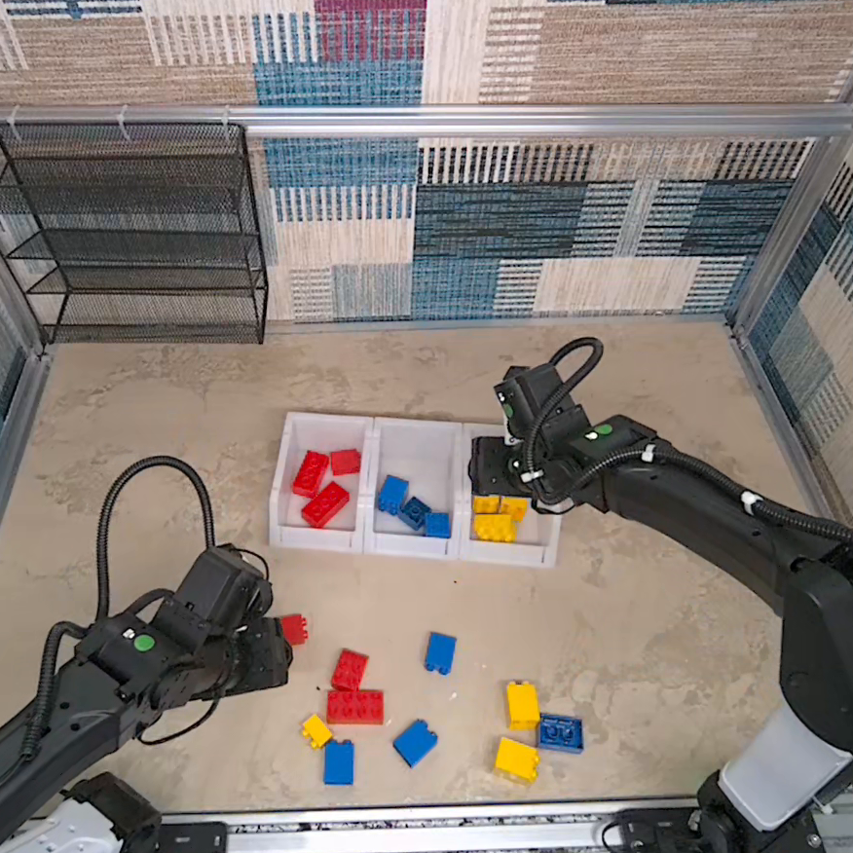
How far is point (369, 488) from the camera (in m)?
0.94
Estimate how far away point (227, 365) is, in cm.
118.2
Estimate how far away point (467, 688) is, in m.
0.86
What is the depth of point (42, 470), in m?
1.06
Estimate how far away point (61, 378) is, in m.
1.19
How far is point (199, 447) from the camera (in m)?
1.08
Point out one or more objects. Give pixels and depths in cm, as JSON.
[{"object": "small yellow lego brick", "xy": [316, 733], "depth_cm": 81.9}, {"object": "white three-compartment bin", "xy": [341, 480], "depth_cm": 102.0}]
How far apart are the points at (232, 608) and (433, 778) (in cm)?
33.9
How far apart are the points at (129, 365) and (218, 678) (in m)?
0.64
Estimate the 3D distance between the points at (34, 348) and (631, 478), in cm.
101.7
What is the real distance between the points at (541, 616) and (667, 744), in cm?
18.9
